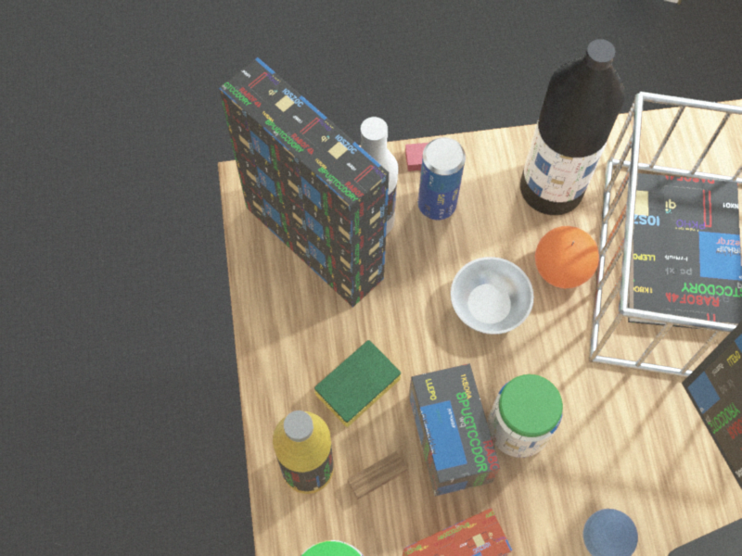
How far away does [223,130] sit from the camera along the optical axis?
2.28m

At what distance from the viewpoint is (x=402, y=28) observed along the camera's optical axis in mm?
2392

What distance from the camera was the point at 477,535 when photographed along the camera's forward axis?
3.779 ft

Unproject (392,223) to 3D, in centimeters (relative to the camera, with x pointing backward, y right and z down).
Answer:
(-135.6, 2.9, -7.2)

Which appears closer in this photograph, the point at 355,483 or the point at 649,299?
the point at 355,483

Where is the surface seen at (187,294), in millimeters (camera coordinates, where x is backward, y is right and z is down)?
(-2125, -380, 34)

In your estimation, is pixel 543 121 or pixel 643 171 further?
pixel 643 171

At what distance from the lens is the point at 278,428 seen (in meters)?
1.10

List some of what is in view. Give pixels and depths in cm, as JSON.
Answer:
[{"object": "can", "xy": [441, 178], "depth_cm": 126.0}, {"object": "bottle", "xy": [572, 131], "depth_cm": 118.2}]

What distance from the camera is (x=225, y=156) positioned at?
7.397 ft

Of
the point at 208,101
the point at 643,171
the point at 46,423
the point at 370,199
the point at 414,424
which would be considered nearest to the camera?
the point at 370,199

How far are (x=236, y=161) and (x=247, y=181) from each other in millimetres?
35

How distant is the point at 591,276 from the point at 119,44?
1475 millimetres

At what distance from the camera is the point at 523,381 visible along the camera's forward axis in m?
1.18

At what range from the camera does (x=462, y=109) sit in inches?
90.81

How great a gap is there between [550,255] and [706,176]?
276mm

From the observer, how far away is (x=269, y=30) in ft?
7.83

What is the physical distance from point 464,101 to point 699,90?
0.54 meters
